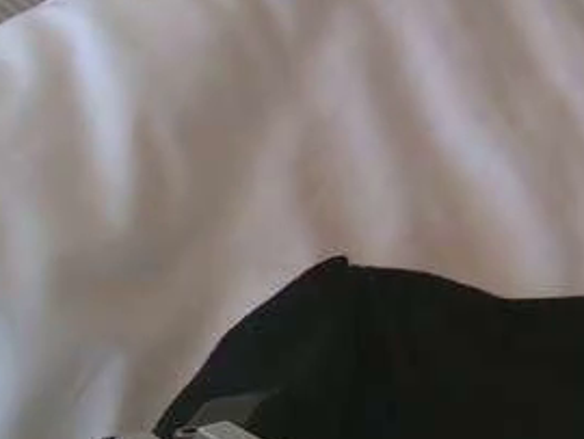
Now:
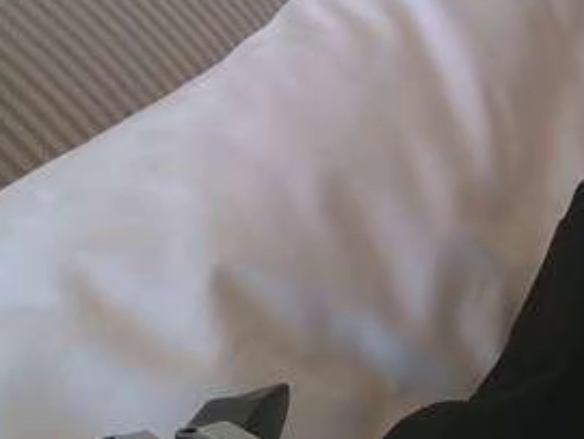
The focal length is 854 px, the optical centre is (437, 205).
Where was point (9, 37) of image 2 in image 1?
out of view
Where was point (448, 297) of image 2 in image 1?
[32, 396]
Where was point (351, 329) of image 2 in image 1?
out of view
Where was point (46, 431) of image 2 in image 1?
out of view
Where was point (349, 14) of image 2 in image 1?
out of view
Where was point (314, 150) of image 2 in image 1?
out of view
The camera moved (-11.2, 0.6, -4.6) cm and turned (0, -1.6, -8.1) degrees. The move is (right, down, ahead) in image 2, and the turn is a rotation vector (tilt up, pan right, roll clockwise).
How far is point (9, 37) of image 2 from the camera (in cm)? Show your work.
Same point in image 1: out of view, so can't triangulate
Estimated depth ~ 44.7 cm
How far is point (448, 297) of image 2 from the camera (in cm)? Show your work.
Same point in image 1: (32, 396)
Lens distortion: small
Without the rotation = (32, 396) rotated by (0, 1.6, 8.1) degrees = (38, 337)
Shift in x = 38 - 448 = -410 px
Pixels from centre = 38 - 437 = -399 px
Depth = (focal length * move right - pixels from centre * move ahead) / shift = (854 * (-11.2) - (-399) * (-4.6)) / (-410) = (-9564.8 - 1835.4) / (-410) = -11400.2 / (-410) = 27.8 cm
